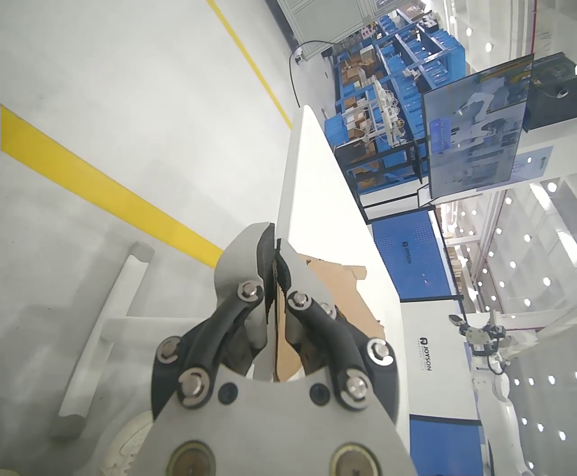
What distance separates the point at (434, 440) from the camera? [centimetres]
226.4

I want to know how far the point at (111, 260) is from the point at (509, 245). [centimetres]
702.8

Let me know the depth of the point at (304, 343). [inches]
3.3

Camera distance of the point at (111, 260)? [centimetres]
57.7

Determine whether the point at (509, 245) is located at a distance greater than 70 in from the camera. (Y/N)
Y

